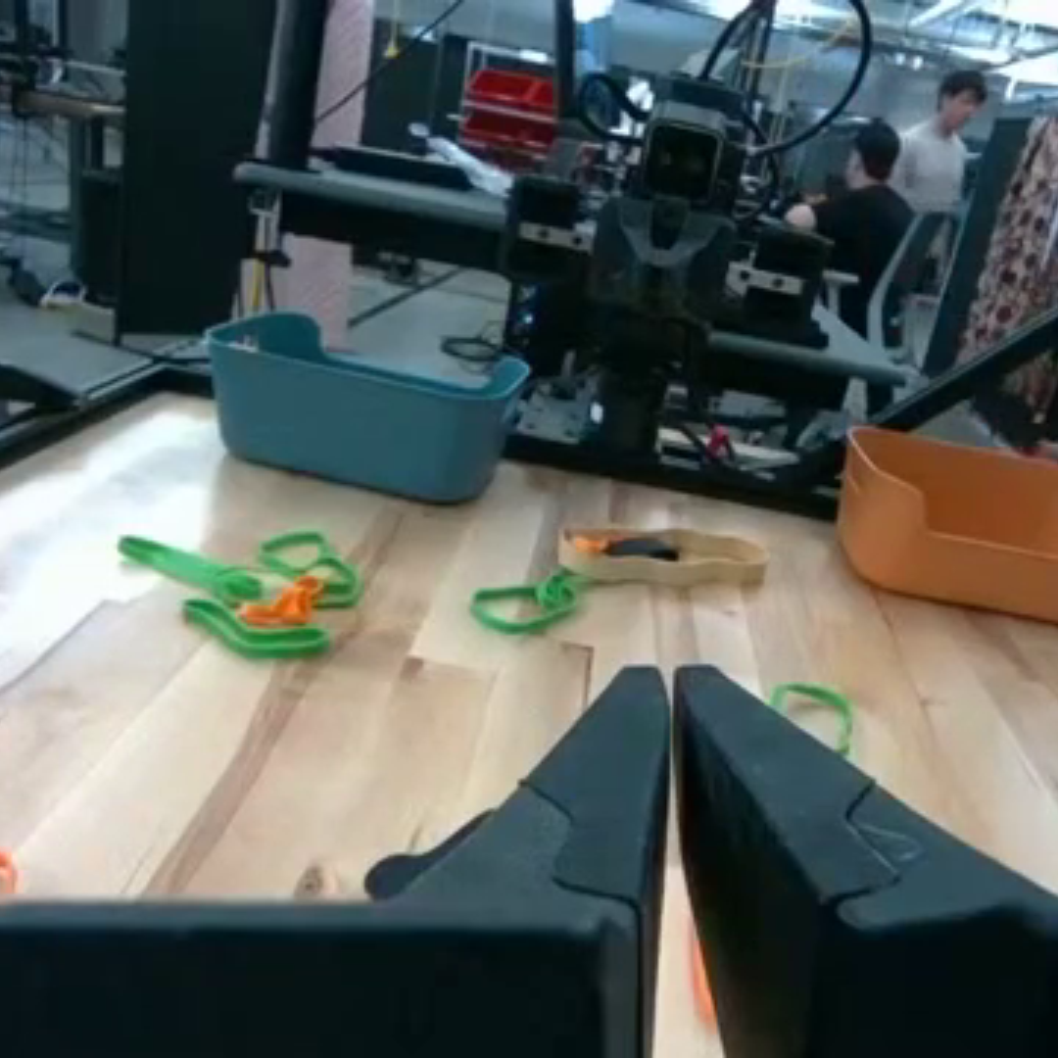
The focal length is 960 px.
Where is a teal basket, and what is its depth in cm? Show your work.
Position in the image: (357, 424)
Endpoints: (213, 377), (504, 436)
Size in pixels = sqrt((504 - 213)^2 + (436 - 377)^2) = 297 px
Real size ≈ 18.9 cm
Depth = focal length * real size / size in pixels = 960 * 18.9 / 297 = 61.1 cm
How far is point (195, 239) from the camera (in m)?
3.566
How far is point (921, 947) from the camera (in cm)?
4.6
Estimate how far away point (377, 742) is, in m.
0.387
